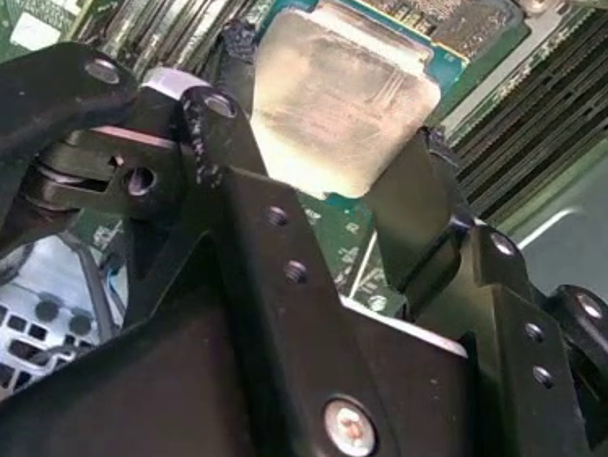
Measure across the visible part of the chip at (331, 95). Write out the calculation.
Actual span ≈ 4.1 cm
Opposite edges: (253, 53), (409, 138)
Span in pixels = sqrt((409 - 253)^2 + (138 - 53)^2) = 178 px
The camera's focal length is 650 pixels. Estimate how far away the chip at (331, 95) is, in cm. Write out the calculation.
Distance from the camera = focal length * actual span / span in pixels = 650 * 4.1 / 178 = 15.0 cm
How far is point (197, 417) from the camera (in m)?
0.063
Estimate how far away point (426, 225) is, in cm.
13.1
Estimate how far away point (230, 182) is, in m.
0.090
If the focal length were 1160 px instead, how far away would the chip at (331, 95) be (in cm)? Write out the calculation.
Distance from the camera = focal length * actual span / span in pixels = 1160 * 4.1 / 178 = 26.7 cm
